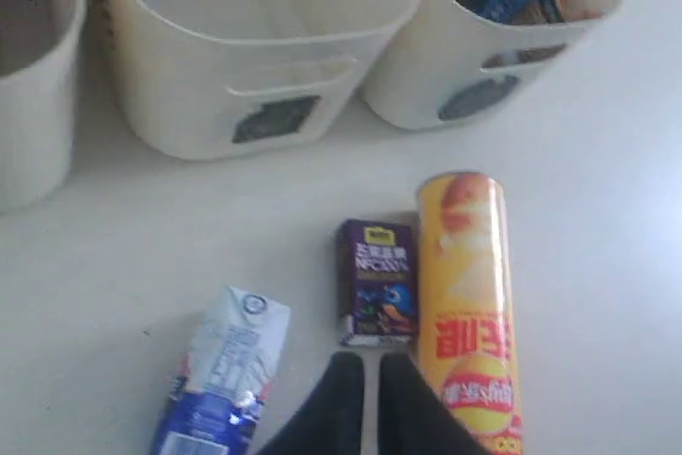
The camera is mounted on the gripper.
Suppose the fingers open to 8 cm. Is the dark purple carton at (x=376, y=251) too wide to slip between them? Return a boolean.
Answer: False
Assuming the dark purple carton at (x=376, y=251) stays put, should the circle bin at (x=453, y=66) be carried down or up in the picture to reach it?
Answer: down
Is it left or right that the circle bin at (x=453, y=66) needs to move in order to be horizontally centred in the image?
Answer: left
